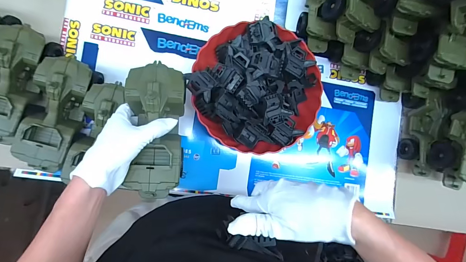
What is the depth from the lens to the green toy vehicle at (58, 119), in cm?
43.3
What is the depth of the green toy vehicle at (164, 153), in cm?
37.0
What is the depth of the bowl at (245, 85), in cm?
49.5
